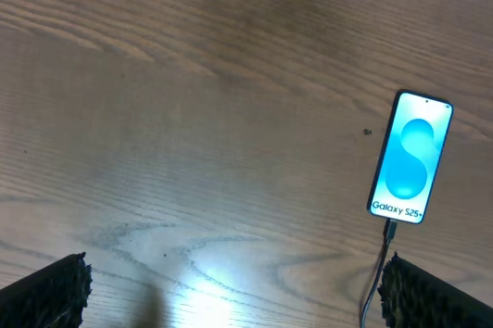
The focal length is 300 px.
[INFO] the phone size along longest axis: 16.0 cm
[INFO] range to the phone: 37.3 cm
